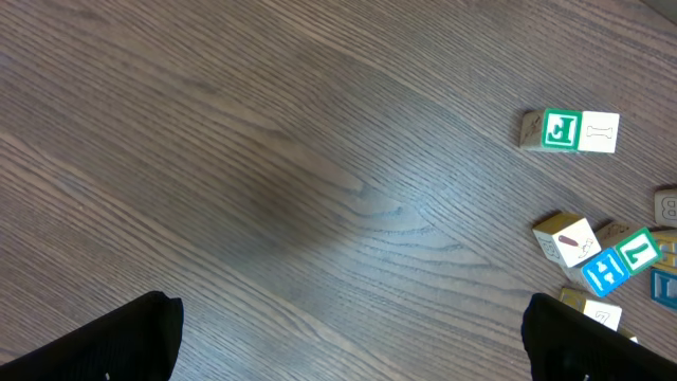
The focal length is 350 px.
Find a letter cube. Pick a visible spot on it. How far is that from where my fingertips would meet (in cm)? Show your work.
Where the fingertips would meet: at (336, 313), depth ≈ 9.5 cm
Letter cube: at (565, 236), depth ≈ 27.0 cm
Forward = object depth − fingertip depth = 27.0 − 9.5 = 17.5 cm
Right of the fingertips ≈ 17.9 cm
Down from the fingertips ≈ 0.2 cm
Total distance = √(forward² + right² + down²) = √(17.5² + 17.9² + 0.2²) = 25.0 cm
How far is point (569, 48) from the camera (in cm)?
29.4
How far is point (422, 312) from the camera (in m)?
0.304
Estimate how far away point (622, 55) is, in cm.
29.5
